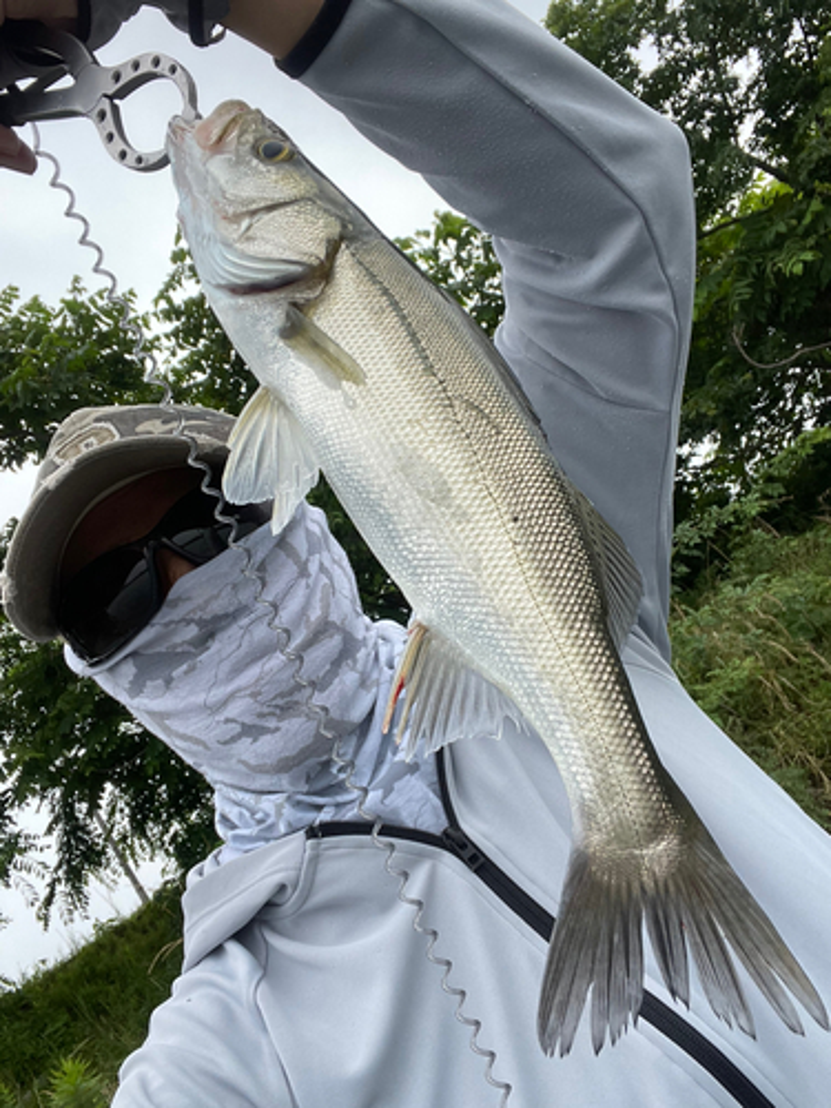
How wide is the anal fin located at (444, 696) from the gripper's point of view?
Answer: 5.0 centimeters
real length of the sunglasses located at (138, 577)?
Answer: 14.7 centimeters
The anal fin located at (444, 696) to the sunglasses located at (138, 577), how far?
Answer: 30.1 centimeters
nearer the camera? the anal fin located at (444, 696) or the sunglasses located at (138, 577)
Answer: The anal fin
